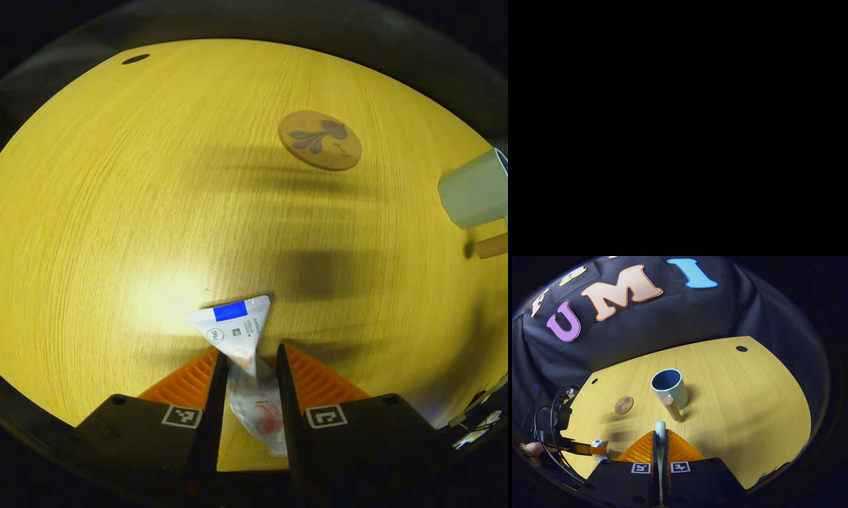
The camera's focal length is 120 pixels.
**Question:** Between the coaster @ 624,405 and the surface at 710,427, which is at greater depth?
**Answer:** the coaster @ 624,405

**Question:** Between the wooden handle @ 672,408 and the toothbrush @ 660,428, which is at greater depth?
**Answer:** the wooden handle

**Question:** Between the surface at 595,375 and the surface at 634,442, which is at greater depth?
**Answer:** the surface at 595,375

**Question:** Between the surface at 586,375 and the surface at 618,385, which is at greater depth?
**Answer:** the surface at 586,375

